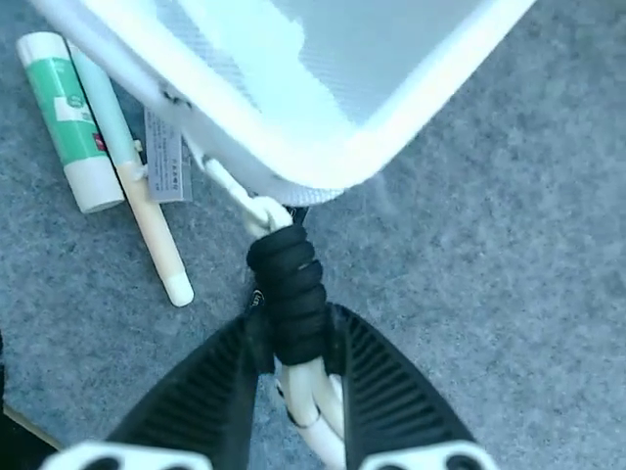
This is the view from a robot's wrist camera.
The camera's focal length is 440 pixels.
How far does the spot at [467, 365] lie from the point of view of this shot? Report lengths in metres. 0.223
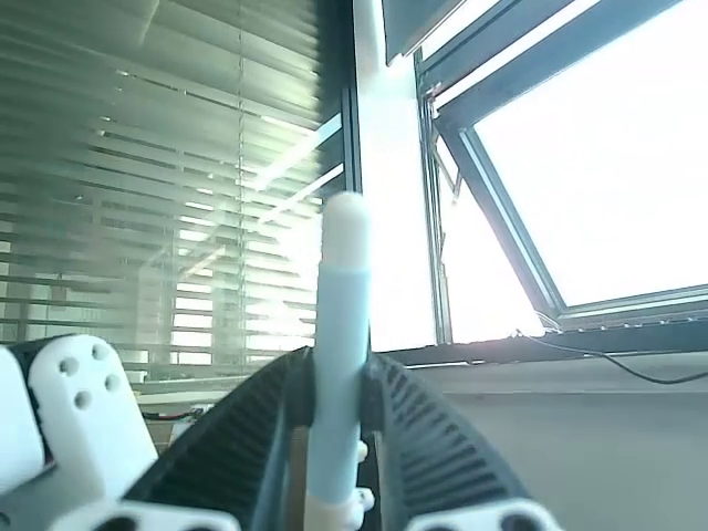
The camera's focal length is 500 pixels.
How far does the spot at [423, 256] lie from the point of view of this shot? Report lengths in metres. 0.855
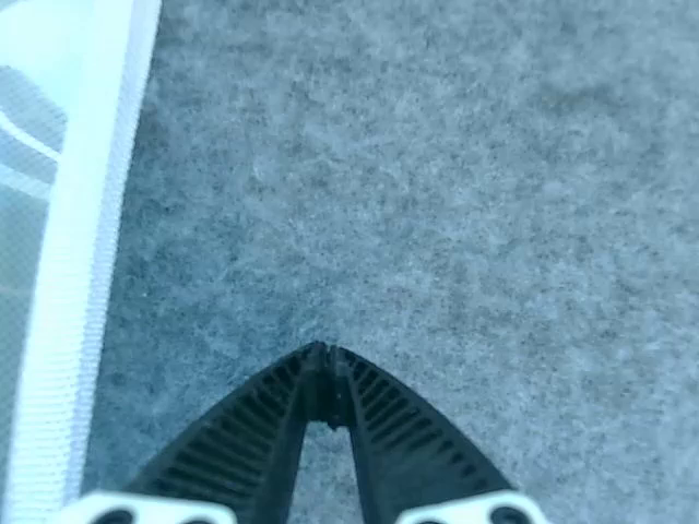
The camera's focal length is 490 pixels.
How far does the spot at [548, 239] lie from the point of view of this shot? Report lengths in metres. 0.141
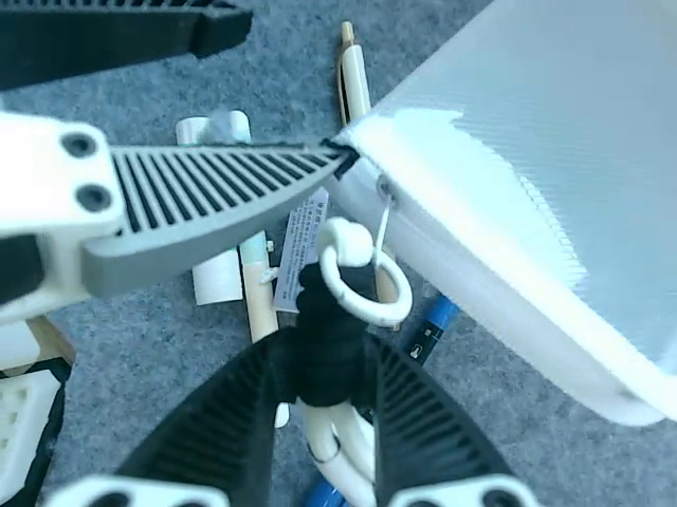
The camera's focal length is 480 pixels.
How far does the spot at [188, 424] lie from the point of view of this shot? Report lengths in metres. 0.090
